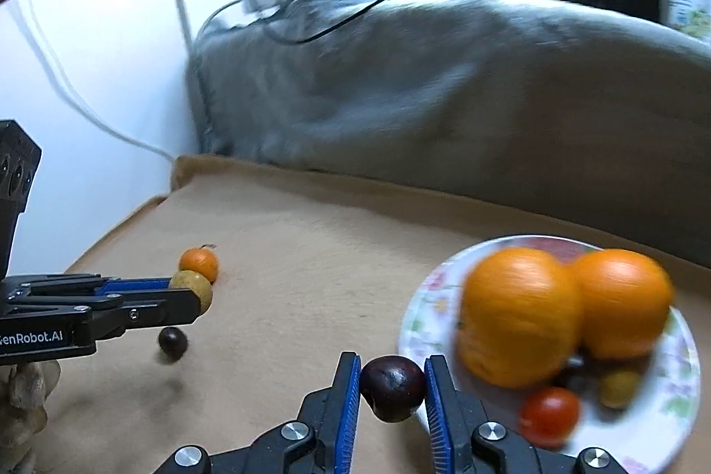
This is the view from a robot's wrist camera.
1. To keep the part of the floral plate at (642, 436) in view, which half of the photo should you cover, the right or left?
Left
2. If the dark plum-like fruit at (393, 387) and the red tomato at (551, 410) were packed into a tray keeping their left-to-right order from the photo, which end would the dark plum-like fruit at (393, 387) go in, right or left?
Left
3. Scanning the picture right to left like Arabic text, which would you reach first, the red tomato at (551, 410) or the dark plum-like fruit at (393, 387)?
The red tomato
4. For the shortest reach from an image edge to the floral plate at (642, 436), should the arm enter from the left or right edge?
Right
